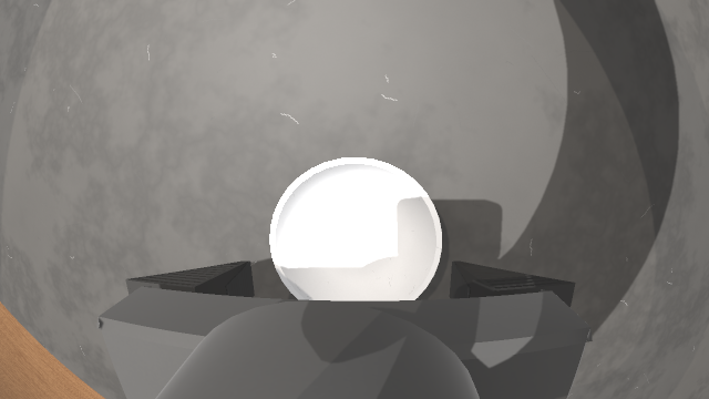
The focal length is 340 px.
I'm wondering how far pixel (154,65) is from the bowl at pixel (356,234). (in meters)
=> 0.16 m
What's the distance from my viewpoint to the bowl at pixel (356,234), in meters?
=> 0.19 m
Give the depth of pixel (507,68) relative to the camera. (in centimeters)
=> 17 cm
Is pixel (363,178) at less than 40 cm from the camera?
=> Yes
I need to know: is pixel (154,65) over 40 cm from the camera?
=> No
